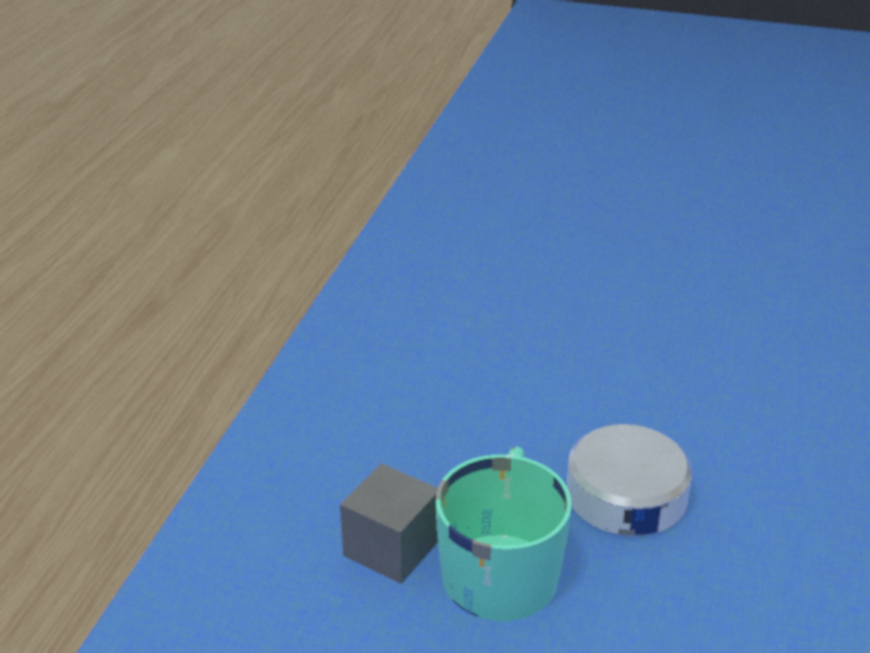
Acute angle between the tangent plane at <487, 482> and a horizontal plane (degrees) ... 87
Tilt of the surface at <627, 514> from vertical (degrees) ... 0
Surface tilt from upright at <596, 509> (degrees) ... 0
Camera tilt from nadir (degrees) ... 55
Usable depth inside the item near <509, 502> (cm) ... 6.7
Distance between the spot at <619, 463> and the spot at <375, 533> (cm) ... 17.9
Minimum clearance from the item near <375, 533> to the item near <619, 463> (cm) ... 9.6
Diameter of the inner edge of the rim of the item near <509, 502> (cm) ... 8.0
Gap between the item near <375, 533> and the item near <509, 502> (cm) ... 0.9
